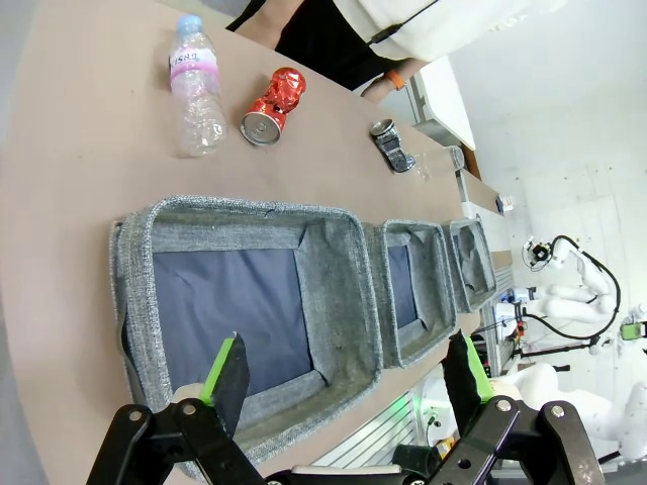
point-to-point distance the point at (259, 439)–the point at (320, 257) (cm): 24.8
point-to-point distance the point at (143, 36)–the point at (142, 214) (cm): 24.8
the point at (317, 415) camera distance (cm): 35.1
